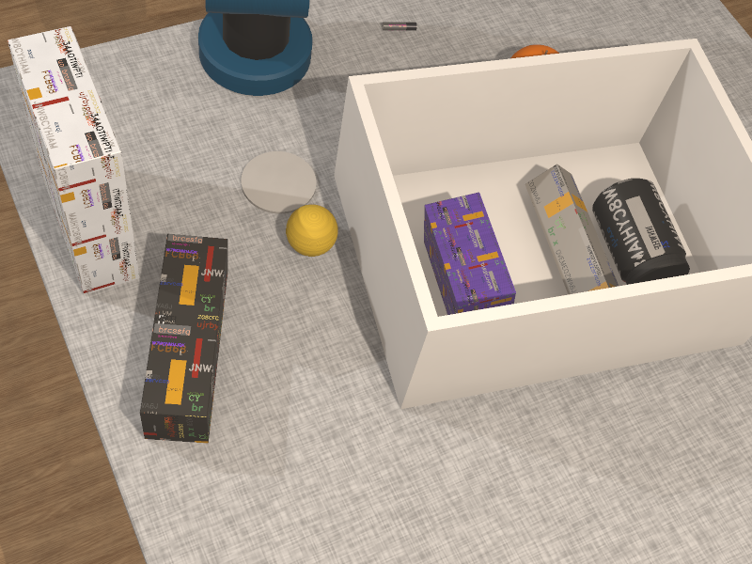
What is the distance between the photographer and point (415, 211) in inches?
46.32

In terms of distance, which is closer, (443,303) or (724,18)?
(443,303)

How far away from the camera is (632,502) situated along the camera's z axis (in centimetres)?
103.0

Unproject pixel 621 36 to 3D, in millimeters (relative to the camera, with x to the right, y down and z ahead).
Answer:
(329, -329, 1369)

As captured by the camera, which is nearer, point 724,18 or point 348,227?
point 348,227

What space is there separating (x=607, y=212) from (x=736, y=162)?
0.478 ft

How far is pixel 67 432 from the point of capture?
1.961 metres

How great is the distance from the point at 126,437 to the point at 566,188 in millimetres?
545

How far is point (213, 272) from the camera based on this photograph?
1.031m

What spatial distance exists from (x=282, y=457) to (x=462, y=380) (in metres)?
0.194

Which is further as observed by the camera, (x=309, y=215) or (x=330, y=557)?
(x=309, y=215)

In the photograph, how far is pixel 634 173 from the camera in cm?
124.6

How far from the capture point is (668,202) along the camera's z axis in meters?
1.226

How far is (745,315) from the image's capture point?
1.067 metres

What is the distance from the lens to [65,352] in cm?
204.5

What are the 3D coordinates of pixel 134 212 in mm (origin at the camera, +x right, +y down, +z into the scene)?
(-267, -76, 1132)

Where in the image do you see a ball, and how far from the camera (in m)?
(311,230), 1.087 m

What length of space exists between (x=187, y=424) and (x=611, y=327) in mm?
420
